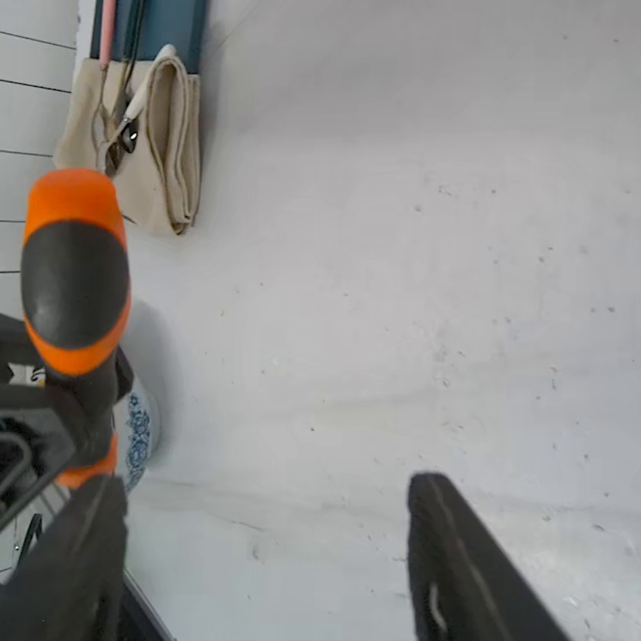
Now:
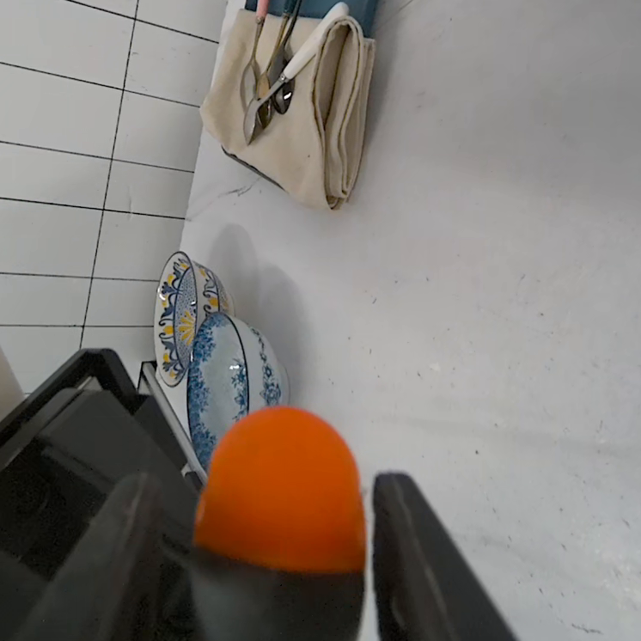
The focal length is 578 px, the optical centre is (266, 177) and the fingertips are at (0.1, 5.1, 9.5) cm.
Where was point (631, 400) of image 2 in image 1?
[412, 352]
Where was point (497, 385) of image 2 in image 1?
[321, 365]
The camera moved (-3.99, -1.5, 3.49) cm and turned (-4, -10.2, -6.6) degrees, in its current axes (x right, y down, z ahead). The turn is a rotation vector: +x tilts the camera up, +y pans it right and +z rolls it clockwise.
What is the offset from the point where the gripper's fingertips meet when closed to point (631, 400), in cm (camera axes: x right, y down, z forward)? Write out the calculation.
Same point in image 1: (412, 352)
Lens distortion: small
Without the rotation = (412, 352) rotated by (4, 10.2, 6.6) degrees = (503, 340)
Parallax in x = 503 - 631 = -128 px
Pixels from centre = 503 - 266 = 237 px
Depth = (focal length * move right - pixels from centre * move ahead) / parallax = (578 * (-3.99) - 237 * 3.49) / (-128) = (-2306.22 - 827.13) / (-128) = -3133.35 / (-128) = 24.5 cm
Right of the camera ~ 15.6 cm
Down from the camera ~ 8.9 cm
Offset = (right, down, depth) - fingertips = (15.6, 8.9, 24.5) - (0.1, 5.1, 9.5) = (15.5, 3.8, 15.0) cm
Would closing now pinch that exact spot? no
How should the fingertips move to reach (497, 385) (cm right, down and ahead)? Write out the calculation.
Same point in image 1: (321, 365)
Lens distortion: small
Without the rotation = (321, 365) rotated by (4, 10.2, 6.6) degrees = (405, 337)
Parallax in x = 405 - 497 = -92 px
Pixels from centre = 405 - 266 = 139 px
Depth = (focal length * move right - pixels from centre * move ahead) / parallax = (578 * (-3.99) - 139 * 3.49) / (-92) = (-2306.22 - 485.11) / (-92) = -2791.33 / (-92) = 30.3 cm
Right of the camera ~ 12.2 cm
Down from the camera ~ 10.2 cm
Offset = (right, down, depth) - fingertips = (12.2, 10.2, 30.3) - (0.1, 5.1, 9.5) = (12.1, 5.1, 20.8) cm
Would closing now pinch that exact spot? no
